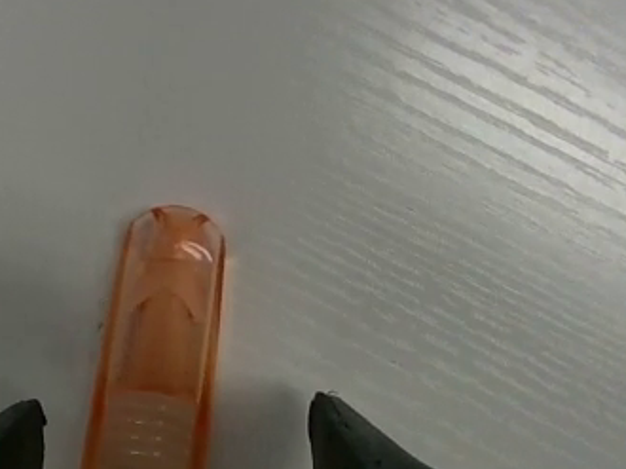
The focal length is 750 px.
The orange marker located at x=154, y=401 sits 14.5 centimetres from the camera.
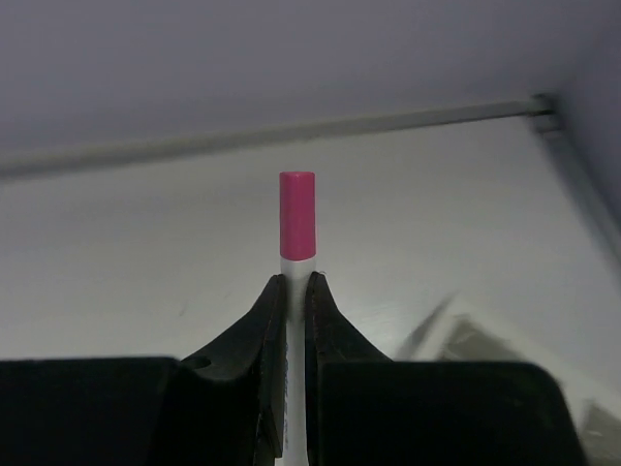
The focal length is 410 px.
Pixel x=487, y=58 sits 48.8 centimetres from the camera.
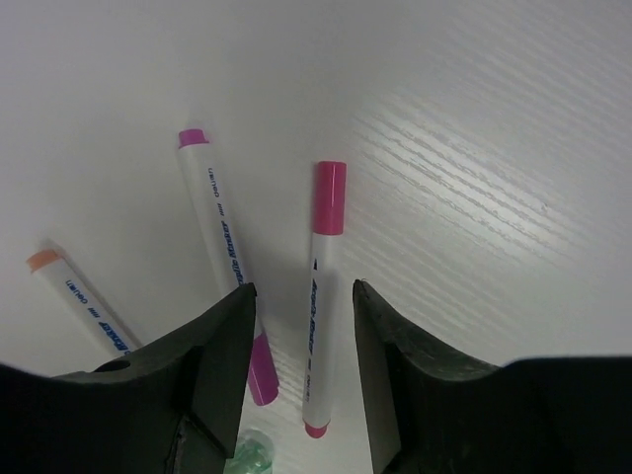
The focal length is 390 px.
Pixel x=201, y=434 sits 7.4 centimetres from the camera.
